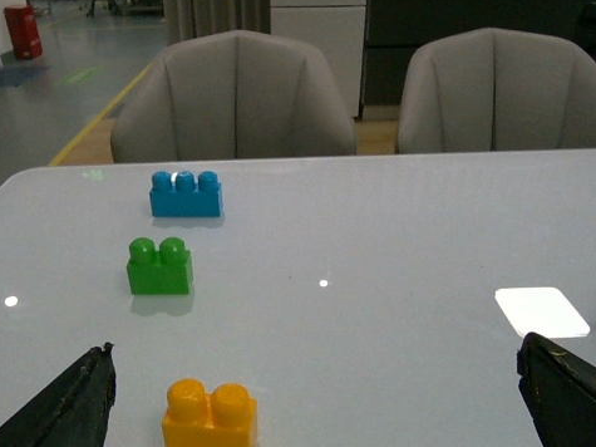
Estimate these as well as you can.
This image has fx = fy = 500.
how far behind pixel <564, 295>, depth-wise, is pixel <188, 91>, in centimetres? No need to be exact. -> Depth difference is 48 centimetres.
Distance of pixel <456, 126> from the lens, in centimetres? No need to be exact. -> 107 centimetres from the camera.
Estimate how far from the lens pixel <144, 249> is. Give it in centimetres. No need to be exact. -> Roughly 51 centimetres from the viewpoint.
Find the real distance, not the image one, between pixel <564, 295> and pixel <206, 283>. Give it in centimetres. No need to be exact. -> Roughly 38 centimetres.
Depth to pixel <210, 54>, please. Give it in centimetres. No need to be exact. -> Depth: 103 centimetres.
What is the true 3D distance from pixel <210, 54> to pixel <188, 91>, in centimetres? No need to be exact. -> I get 9 centimetres.
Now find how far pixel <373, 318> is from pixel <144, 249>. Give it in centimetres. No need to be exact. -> approx 25 centimetres
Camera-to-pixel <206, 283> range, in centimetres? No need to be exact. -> It's roughly 56 centimetres from the lens.
